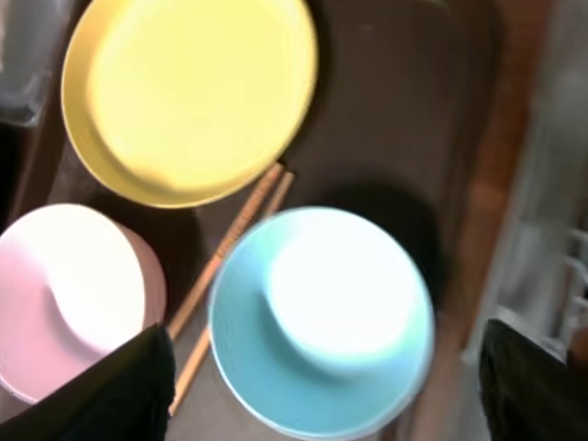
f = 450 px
Edge to edge, how wide is the blue bowl seen at x=322, y=318? 11.9 cm.
